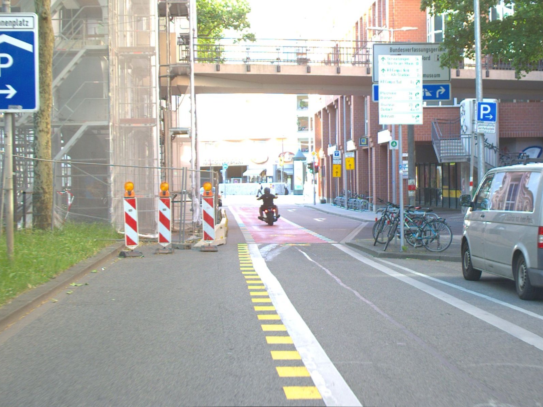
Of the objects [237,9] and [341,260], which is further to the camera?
[237,9]

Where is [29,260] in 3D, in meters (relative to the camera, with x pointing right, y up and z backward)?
(-3.66, -0.85, -17.58)

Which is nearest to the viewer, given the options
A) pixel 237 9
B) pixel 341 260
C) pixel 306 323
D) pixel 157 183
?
pixel 306 323

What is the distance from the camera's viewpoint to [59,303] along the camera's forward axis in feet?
49.3

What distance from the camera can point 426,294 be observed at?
16676 mm

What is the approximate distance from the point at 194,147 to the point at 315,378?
104 ft

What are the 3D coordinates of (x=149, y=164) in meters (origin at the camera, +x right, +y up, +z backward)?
(-3.33, 1.06, -31.83)

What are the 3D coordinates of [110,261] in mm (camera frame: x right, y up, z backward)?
(-3124, -1120, -22625)

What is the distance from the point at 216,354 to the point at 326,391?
215cm

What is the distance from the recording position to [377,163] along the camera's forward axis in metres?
71.5

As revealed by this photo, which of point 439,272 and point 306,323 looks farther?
point 439,272

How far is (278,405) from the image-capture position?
8.18 metres

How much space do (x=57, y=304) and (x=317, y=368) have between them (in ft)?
19.4

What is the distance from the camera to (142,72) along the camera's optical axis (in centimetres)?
3716

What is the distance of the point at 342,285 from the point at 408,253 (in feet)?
24.0

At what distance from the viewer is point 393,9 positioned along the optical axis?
2312 inches

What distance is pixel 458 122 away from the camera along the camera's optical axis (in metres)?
56.6

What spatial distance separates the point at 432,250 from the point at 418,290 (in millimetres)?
8766

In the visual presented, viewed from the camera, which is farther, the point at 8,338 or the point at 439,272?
the point at 439,272

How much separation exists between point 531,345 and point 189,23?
3496 cm

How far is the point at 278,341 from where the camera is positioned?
11.6 m

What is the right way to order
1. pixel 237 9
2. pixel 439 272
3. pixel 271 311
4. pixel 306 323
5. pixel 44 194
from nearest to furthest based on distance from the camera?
1. pixel 306 323
2. pixel 271 311
3. pixel 439 272
4. pixel 44 194
5. pixel 237 9

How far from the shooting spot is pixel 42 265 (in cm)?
1734
